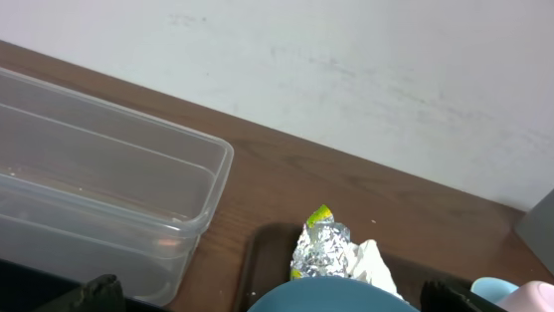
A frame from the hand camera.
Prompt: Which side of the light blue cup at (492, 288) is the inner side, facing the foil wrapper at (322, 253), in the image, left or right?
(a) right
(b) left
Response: (b) left

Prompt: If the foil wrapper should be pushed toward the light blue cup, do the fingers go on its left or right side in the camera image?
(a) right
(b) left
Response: (b) left

